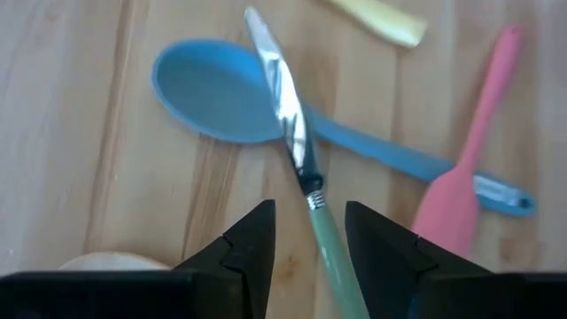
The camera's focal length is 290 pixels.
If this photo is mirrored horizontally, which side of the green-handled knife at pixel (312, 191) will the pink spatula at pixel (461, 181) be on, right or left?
left
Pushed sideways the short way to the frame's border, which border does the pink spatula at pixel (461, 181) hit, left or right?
right
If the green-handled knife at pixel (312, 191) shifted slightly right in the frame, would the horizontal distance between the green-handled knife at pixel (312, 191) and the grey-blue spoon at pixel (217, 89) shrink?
no
